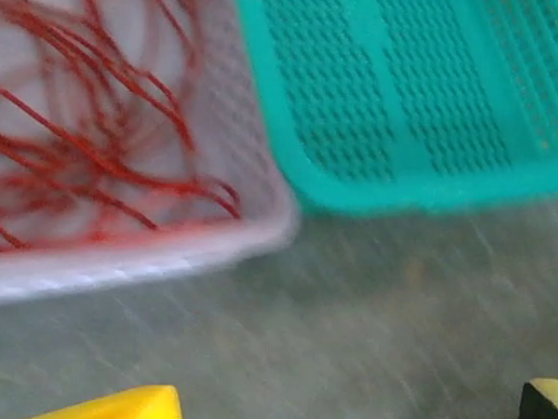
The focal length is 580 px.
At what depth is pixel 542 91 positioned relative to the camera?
39.4 centimetres

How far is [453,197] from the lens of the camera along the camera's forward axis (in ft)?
0.83

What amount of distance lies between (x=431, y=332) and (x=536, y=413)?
26.9cm

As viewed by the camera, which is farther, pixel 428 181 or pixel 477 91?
pixel 477 91

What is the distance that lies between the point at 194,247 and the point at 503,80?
29.4cm

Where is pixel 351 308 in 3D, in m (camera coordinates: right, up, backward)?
(0.042, -0.057, -0.333)

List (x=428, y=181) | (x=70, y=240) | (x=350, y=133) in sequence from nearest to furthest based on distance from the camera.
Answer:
1. (x=428, y=181)
2. (x=70, y=240)
3. (x=350, y=133)

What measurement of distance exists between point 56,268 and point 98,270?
14 millimetres

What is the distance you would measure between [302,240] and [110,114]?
12.8cm

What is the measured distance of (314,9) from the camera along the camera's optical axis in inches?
15.87

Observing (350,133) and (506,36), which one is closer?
(350,133)

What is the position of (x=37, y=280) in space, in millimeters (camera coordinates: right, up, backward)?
(-86, -25, -219)

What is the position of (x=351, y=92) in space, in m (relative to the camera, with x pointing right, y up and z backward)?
(0.049, 0.079, -0.387)

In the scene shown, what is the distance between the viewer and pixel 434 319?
34.4cm

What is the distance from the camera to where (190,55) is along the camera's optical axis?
352 mm

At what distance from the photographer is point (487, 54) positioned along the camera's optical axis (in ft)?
1.41

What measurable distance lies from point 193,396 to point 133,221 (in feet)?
0.31

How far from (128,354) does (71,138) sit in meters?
0.11

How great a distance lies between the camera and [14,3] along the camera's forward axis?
0.34 meters

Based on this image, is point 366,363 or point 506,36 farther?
point 506,36

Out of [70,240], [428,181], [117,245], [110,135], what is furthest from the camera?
[110,135]

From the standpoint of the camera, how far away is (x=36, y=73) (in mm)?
328

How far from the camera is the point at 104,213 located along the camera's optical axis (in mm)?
312
